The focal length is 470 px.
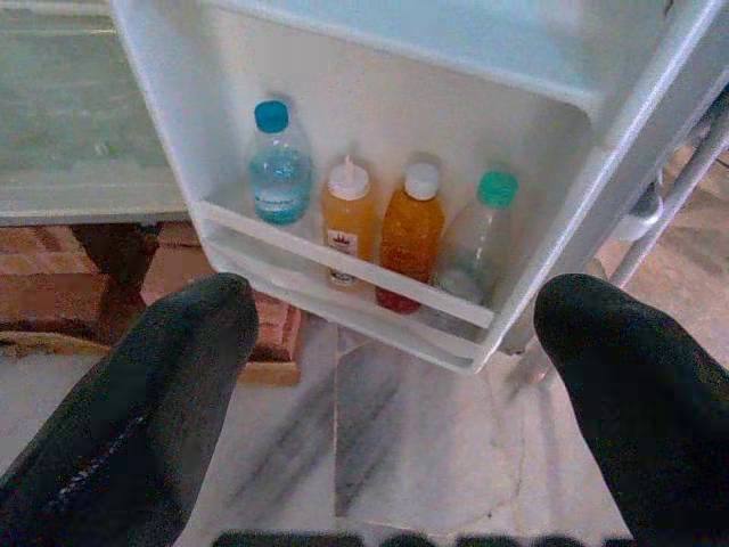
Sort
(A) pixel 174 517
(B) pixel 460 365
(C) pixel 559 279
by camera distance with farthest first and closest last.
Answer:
(B) pixel 460 365 → (C) pixel 559 279 → (A) pixel 174 517

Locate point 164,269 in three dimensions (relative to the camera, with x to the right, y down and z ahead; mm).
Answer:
(-291, -9, 667)

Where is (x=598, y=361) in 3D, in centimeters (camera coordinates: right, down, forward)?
(4.1, 1.5, 8.1)

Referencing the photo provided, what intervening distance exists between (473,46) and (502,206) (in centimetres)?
14.5

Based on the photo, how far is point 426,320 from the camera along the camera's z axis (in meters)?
0.455

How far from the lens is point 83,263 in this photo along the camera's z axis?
790 mm

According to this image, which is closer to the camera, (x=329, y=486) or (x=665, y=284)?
(x=329, y=486)

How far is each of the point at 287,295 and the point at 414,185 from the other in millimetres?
198

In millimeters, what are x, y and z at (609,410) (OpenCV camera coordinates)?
(41, 23, 78)

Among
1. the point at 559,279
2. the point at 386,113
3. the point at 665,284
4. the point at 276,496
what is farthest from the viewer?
the point at 665,284

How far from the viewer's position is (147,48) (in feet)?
1.075

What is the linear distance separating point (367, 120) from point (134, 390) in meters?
0.343

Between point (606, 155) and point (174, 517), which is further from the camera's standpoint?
point (606, 155)

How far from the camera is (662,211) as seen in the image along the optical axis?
0.518 meters

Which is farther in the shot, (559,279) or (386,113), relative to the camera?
(386,113)

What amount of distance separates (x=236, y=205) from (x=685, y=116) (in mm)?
372

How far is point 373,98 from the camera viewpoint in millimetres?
353

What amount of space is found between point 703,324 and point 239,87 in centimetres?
94.3

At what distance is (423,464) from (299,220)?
0.471 metres

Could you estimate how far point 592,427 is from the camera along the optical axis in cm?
8.4

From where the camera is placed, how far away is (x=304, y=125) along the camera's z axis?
0.401 m

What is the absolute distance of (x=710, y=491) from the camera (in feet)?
0.207

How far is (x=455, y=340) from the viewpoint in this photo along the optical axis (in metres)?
0.447
